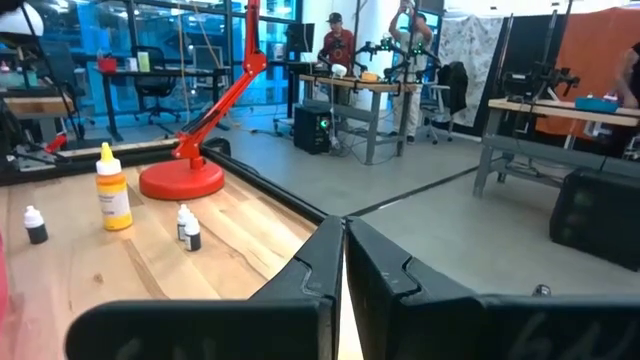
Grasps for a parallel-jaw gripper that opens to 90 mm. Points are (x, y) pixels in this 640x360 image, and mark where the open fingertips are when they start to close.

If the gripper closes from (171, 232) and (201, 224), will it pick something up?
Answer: Yes

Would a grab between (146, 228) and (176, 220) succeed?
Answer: No

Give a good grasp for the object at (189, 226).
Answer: [[175, 236], [204, 227]]

